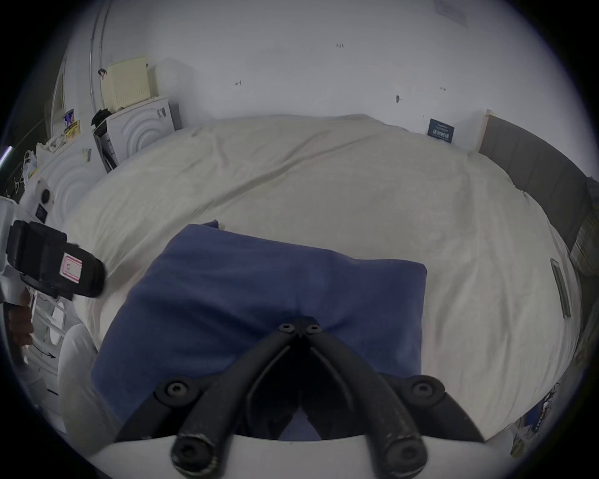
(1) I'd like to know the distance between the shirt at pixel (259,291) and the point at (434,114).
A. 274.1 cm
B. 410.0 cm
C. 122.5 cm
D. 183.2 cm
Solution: C
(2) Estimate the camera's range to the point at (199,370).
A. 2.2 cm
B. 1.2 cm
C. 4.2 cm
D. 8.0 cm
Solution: D
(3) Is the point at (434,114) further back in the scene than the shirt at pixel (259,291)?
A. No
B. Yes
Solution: B
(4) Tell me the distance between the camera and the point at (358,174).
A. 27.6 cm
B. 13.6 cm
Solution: A
